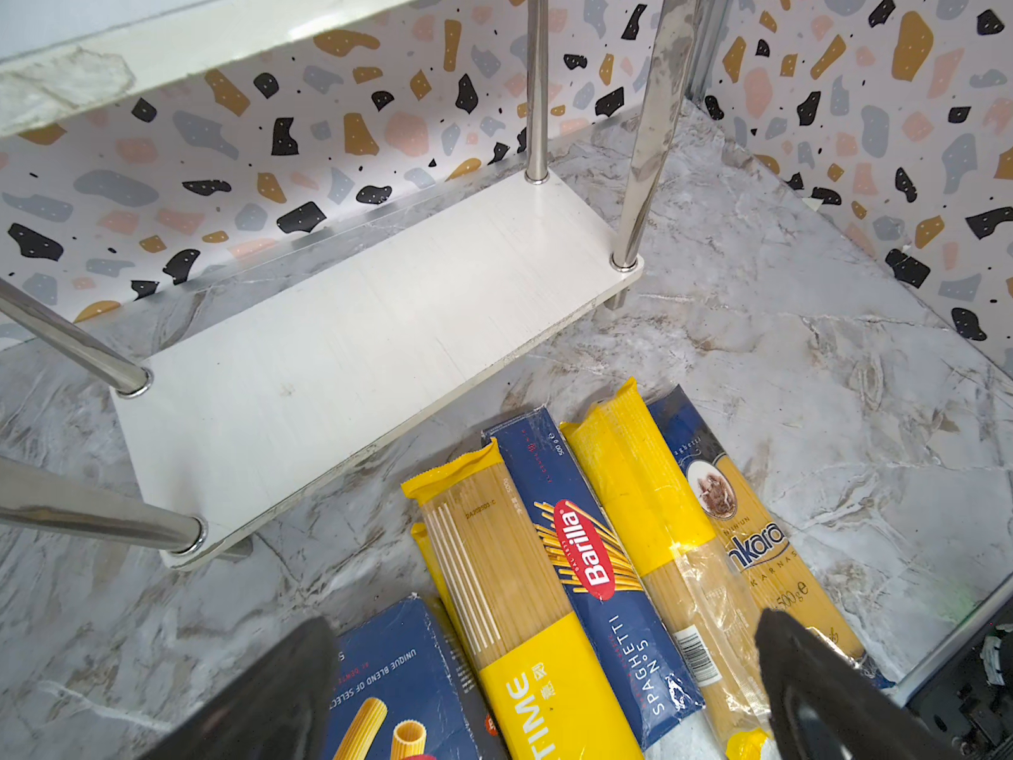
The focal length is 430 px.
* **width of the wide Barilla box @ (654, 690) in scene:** 0.057 m.
